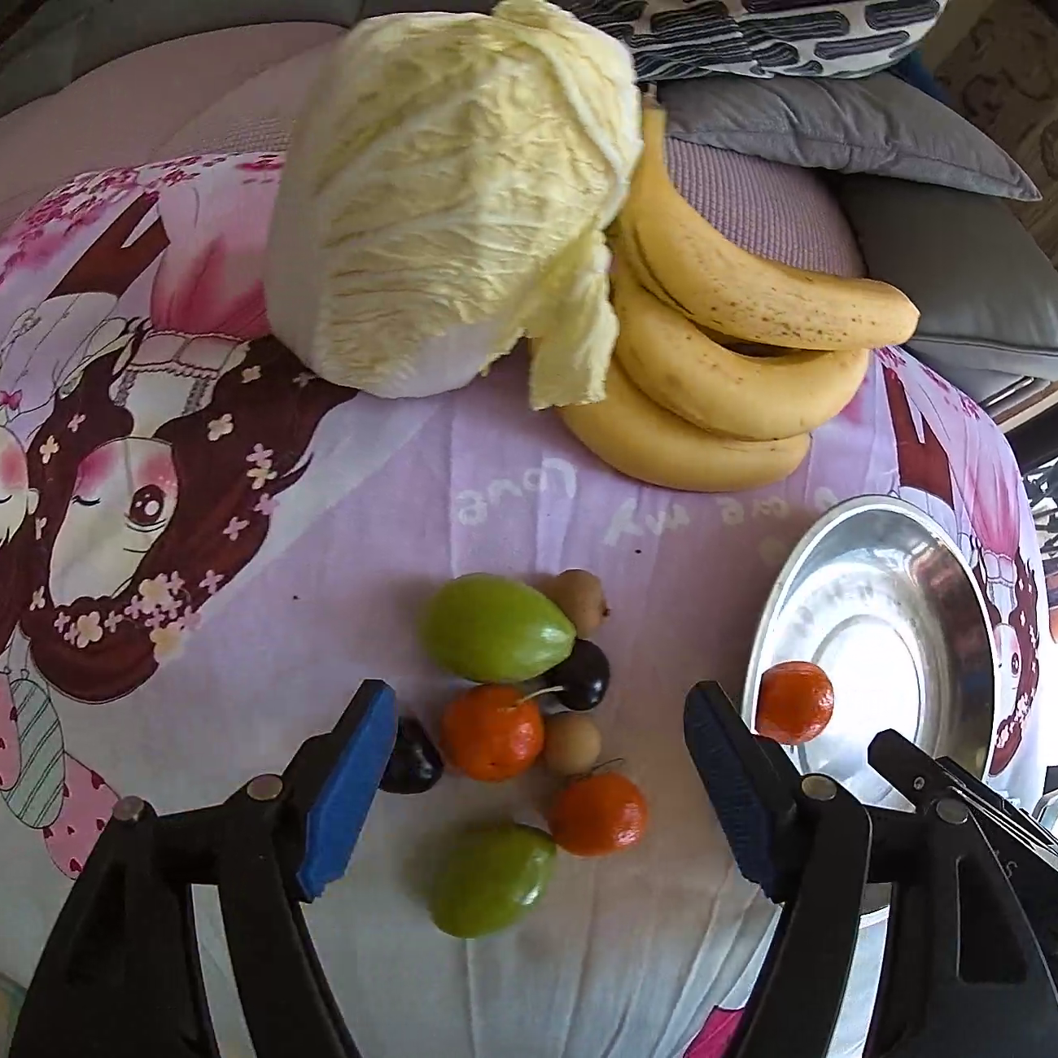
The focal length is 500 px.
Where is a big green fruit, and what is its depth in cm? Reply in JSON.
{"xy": [491, 630], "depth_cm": 16.8}
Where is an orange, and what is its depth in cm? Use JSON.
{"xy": [794, 699], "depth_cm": 18.8}
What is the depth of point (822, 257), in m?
0.347
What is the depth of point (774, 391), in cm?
19.3
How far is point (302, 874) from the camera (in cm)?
5.8
